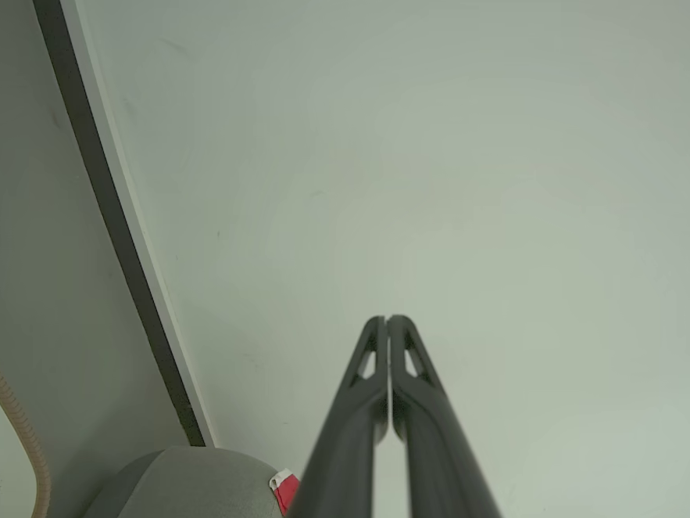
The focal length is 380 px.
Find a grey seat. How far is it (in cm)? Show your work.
Location: (186, 508)
Opposite edges: (91, 504), (277, 504)
Span in the image = 277 − 91 = 186 px
Real span ≈ 29.5 cm
Distance from the camera = focal length × real span / span in the image = 380 × 29.5 / 186 = 60.3 cm
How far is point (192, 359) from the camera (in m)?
0.82
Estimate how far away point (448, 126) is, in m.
0.57
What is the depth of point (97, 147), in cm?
58.5
